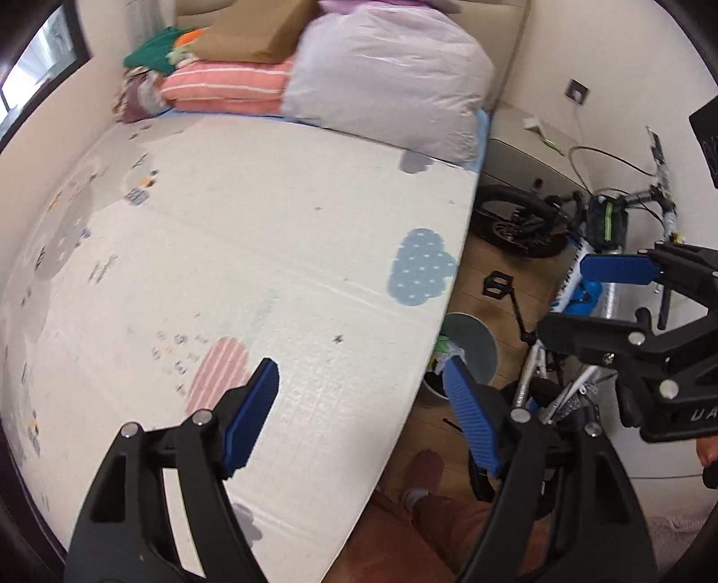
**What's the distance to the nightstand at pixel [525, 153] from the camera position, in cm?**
69

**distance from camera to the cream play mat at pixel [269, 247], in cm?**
48

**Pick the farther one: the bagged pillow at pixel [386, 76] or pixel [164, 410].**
bagged pillow at pixel [386, 76]

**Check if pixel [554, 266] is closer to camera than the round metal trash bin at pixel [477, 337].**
No

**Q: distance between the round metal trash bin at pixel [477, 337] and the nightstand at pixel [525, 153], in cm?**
61

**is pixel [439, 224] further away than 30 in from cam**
No

